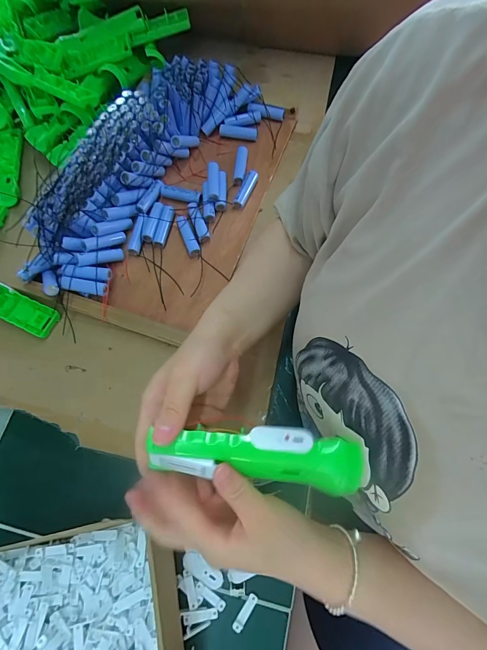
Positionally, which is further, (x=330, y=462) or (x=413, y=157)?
(x=330, y=462)

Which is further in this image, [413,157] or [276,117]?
[276,117]

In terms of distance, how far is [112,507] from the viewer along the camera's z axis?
1.323ft

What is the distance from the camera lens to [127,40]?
0.580 meters

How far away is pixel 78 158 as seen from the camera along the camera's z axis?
49.9 centimetres

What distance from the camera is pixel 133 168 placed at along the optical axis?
1.649ft

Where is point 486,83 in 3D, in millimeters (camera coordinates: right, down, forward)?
(124, -123, 170)

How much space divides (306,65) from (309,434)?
2.361 feet

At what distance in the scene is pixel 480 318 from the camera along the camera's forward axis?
0.178 meters

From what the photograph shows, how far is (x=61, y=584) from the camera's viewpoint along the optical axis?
0.351 meters

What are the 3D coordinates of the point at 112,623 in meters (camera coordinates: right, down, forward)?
(-0.130, 0.295, 0.329)

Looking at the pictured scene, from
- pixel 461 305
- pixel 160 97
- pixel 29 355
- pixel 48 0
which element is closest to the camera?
pixel 461 305

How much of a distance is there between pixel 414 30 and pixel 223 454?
0.294 meters

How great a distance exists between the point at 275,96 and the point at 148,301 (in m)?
0.485

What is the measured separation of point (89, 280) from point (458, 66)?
1.468ft

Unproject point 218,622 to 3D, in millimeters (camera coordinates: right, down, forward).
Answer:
(-27, 319, 359)

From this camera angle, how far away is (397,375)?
225 mm

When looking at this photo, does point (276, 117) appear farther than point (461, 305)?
Yes

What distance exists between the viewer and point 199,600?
36.6 cm

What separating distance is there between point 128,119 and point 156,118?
4.6cm

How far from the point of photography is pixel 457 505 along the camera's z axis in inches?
8.26

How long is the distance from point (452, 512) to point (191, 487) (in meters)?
0.180

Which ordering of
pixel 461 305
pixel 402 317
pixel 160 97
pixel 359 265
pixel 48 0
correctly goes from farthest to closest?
1. pixel 48 0
2. pixel 160 97
3. pixel 359 265
4. pixel 402 317
5. pixel 461 305
